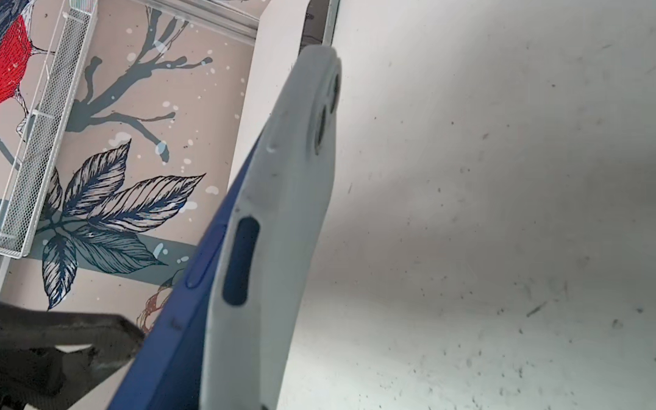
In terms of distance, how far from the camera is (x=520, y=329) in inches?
8.85

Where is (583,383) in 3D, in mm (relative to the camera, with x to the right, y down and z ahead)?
(98, 67, 198)

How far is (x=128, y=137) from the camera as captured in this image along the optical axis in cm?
74.6

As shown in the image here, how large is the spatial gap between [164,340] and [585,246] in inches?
7.53

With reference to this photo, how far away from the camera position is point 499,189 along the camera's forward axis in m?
0.253

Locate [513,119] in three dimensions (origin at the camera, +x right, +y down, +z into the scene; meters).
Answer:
(0.096, -0.044, 0.254)

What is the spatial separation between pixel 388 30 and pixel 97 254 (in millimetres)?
620

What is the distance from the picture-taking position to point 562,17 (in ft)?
0.799

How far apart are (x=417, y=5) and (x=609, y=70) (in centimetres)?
17.7

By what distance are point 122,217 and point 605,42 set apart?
72.9cm

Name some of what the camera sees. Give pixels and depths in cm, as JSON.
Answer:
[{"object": "pale phone case", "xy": [255, 275], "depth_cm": 8.6}]

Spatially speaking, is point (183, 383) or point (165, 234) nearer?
point (183, 383)

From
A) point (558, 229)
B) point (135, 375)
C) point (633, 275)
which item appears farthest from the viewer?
point (558, 229)

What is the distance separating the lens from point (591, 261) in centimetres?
20.6

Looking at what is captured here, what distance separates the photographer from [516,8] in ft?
0.889

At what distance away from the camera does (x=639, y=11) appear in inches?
8.39

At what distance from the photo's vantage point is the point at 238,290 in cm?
8.3

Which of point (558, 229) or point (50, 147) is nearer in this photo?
point (558, 229)
